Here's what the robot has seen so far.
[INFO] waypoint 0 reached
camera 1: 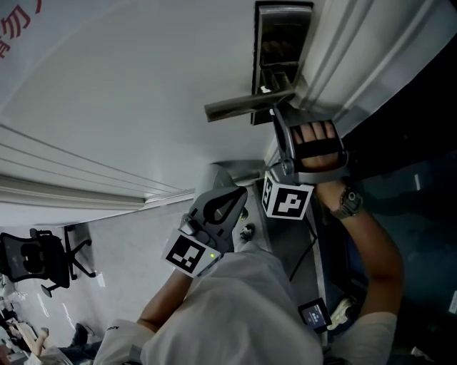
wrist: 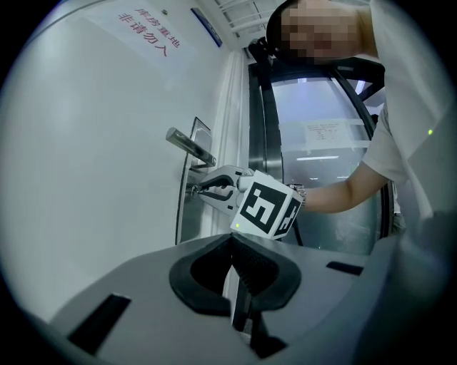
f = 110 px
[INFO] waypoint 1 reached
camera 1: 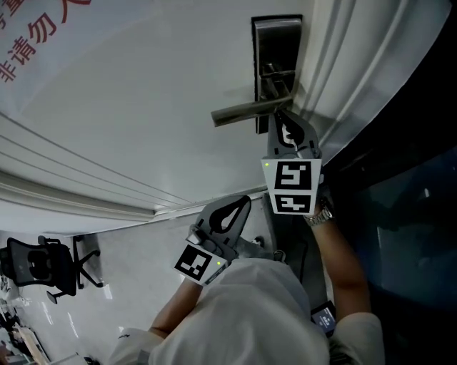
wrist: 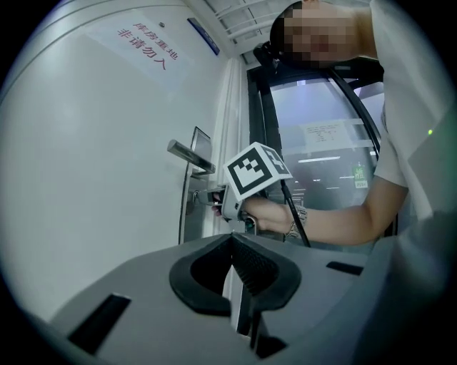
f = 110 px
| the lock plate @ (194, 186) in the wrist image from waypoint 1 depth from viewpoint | 11 inches |
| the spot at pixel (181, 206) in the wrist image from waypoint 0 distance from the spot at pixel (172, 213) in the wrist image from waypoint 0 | 1 inch |
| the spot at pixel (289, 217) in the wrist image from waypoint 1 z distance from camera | 6 inches |
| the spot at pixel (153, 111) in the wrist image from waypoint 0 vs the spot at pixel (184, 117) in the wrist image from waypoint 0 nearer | The spot at pixel (153, 111) in the wrist image from waypoint 0 |
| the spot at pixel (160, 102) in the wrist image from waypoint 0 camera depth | 7 inches |
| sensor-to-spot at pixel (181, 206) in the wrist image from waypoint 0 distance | 9 inches |
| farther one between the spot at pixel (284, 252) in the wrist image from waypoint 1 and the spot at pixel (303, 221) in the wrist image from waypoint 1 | The spot at pixel (303, 221) in the wrist image from waypoint 1 |
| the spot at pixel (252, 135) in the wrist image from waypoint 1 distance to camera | 27 inches |
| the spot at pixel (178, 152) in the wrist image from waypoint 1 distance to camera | 7 inches |
